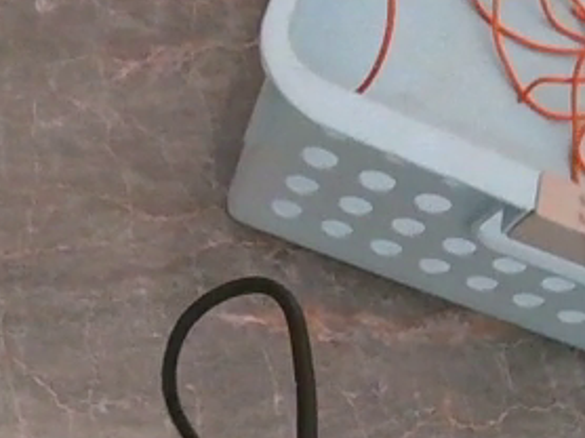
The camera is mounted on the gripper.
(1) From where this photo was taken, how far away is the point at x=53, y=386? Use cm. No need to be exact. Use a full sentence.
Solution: In camera coordinates, the point at x=53, y=386 has a depth of 21 cm.
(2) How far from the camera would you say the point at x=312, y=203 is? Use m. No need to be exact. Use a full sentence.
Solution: The point at x=312, y=203 is at a depth of 0.21 m.
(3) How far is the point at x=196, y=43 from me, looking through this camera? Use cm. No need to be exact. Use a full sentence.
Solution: The distance between the lens and the point at x=196, y=43 is 27 cm.
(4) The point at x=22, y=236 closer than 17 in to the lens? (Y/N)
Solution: Y
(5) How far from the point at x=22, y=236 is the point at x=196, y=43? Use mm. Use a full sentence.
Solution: Between the point at x=196, y=43 and the point at x=22, y=236, the distance is 85 mm.
